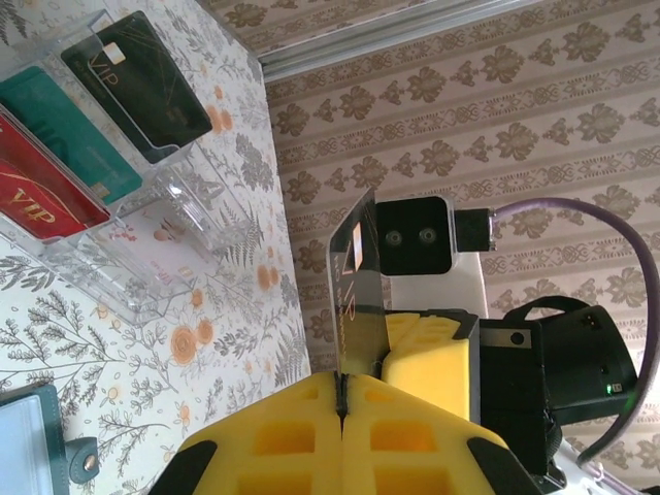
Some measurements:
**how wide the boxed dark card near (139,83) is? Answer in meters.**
around 0.057 m

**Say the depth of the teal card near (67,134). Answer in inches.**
around 9.6 in

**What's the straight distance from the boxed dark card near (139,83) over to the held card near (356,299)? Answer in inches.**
around 9.7 in

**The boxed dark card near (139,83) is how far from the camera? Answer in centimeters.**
around 26.4 cm

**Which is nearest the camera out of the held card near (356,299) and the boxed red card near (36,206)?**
the held card

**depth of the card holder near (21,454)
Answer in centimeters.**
around 23.9 cm

